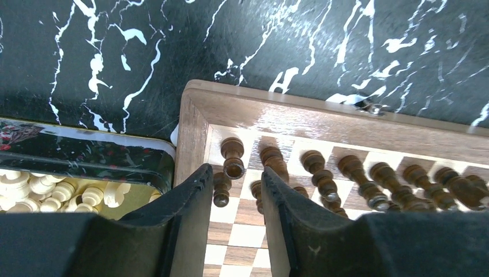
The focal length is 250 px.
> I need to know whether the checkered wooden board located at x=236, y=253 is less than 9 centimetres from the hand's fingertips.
no
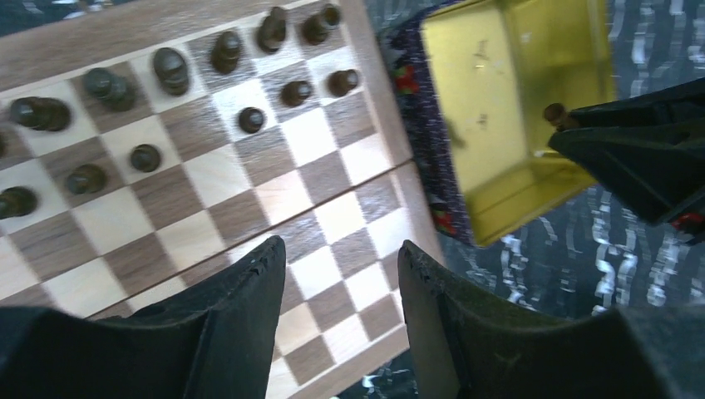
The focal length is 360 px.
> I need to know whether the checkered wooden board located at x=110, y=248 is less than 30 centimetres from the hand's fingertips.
yes
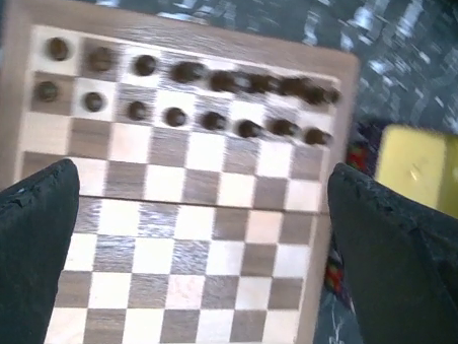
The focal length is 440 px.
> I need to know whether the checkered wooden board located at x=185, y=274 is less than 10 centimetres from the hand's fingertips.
no
